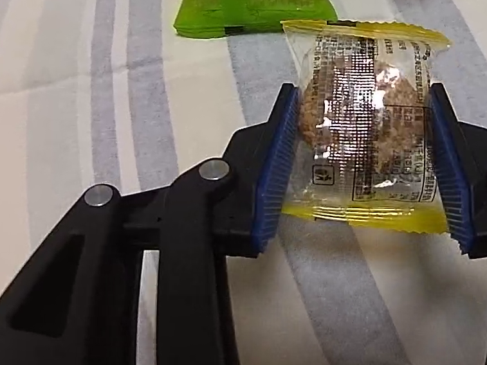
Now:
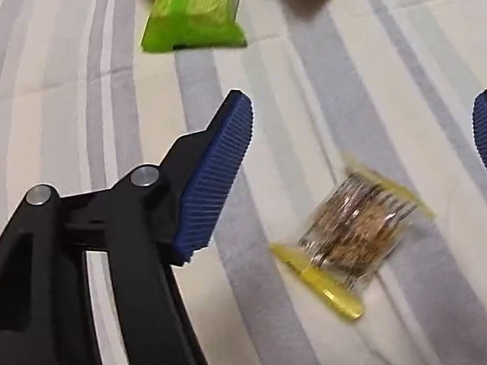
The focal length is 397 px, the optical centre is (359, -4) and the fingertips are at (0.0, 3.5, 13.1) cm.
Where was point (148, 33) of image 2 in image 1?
[188, 7]
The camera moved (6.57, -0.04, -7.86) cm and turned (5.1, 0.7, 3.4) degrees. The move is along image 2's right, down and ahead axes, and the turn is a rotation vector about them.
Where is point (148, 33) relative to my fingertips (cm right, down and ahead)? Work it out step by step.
Match in image 1: (188, 7)
Lens distortion: too large to triangulate
Depth by eye: about 24.5 cm
Right of the camera: about -14.5 cm
Down from the camera: about 2.6 cm
From the fingertips = (right, down, depth) - fingertips = (-14.5, 2.6, 24.5) - (0.0, 3.5, 13.1) = (-14.5, -0.9, 11.4) cm
Would closing now pinch that exact spot? no
